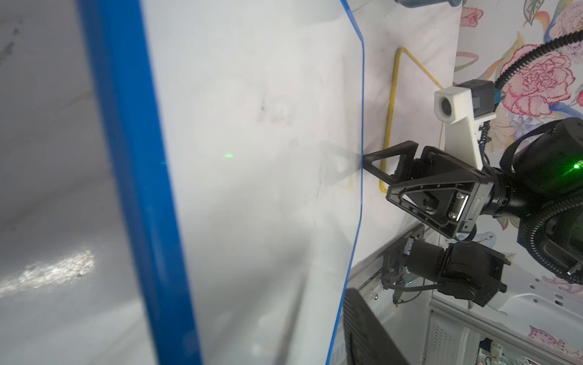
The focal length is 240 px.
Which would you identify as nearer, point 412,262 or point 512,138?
point 412,262

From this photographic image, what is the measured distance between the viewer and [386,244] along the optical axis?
0.43 metres

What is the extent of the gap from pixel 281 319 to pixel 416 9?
0.46 meters

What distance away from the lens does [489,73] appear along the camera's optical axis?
23.66 inches

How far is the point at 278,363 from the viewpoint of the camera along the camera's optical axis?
264mm

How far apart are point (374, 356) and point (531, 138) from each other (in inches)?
14.47

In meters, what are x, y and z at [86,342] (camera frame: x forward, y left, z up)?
(0.137, 0.111, -0.080)

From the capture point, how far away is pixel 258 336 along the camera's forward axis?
0.23m

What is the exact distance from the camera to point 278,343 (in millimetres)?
259

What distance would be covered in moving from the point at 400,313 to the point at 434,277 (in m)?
0.16

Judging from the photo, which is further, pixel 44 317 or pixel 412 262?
pixel 412 262

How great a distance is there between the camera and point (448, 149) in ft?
0.92

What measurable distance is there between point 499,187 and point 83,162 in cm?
36.8

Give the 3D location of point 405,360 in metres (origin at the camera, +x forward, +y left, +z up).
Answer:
(0.063, -0.029, -0.042)

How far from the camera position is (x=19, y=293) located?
115 millimetres

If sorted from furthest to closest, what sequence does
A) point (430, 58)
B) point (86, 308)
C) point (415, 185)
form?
1. point (430, 58)
2. point (415, 185)
3. point (86, 308)

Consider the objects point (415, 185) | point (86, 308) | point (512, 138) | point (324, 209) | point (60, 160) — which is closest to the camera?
point (60, 160)

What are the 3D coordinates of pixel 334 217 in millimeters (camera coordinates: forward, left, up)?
(289, -52, -38)

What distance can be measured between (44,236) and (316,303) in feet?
0.84

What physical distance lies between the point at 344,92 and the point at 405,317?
55.1 cm

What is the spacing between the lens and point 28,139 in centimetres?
10.5

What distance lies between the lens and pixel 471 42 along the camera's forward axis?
0.62m

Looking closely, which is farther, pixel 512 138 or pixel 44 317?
pixel 512 138
